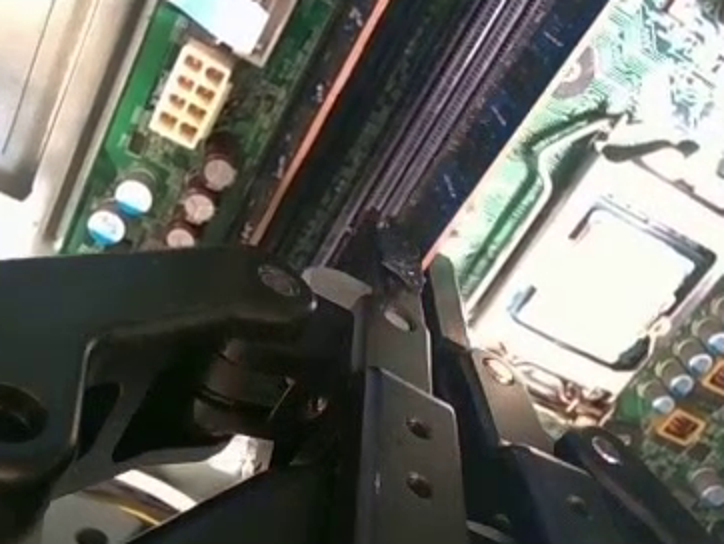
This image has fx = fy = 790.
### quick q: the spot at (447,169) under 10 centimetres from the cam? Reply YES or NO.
NO

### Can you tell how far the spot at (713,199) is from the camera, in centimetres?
roughly 18.3 centimetres

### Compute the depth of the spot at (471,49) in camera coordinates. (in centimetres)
roughly 16.0 centimetres

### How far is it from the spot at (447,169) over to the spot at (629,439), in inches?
roughly 4.1 inches

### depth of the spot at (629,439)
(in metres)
roughly 0.219 metres

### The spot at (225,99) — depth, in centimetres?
roughly 16.0 centimetres

